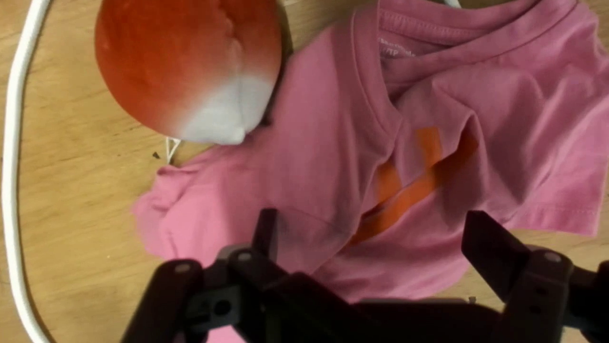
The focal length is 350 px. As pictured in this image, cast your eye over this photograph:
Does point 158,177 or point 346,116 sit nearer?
point 346,116

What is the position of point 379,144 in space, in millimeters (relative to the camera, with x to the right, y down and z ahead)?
(35, -14, 164)

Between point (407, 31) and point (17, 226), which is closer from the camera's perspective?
point (407, 31)

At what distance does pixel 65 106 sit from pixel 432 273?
0.23 m

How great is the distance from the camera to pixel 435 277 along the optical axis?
0.19 metres

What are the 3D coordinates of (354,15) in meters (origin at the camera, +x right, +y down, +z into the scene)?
(0.023, -0.076, 0.166)

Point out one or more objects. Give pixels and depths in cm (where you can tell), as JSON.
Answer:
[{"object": "white rope", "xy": [10, 157]}, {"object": "pink V-neck shirt", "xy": [324, 157], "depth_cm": 16.5}]

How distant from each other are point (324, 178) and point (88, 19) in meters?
0.15

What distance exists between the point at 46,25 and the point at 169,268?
0.17 m

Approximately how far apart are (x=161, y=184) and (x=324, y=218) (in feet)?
0.29

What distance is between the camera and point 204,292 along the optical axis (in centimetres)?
10.7

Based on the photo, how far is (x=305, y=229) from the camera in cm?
16.4

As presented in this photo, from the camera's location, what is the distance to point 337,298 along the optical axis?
88 millimetres

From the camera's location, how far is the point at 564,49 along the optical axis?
0.560ft

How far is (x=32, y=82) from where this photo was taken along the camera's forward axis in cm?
19.7

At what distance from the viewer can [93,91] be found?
197 millimetres

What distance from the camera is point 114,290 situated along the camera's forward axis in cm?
23.0

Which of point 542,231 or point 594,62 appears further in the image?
point 542,231
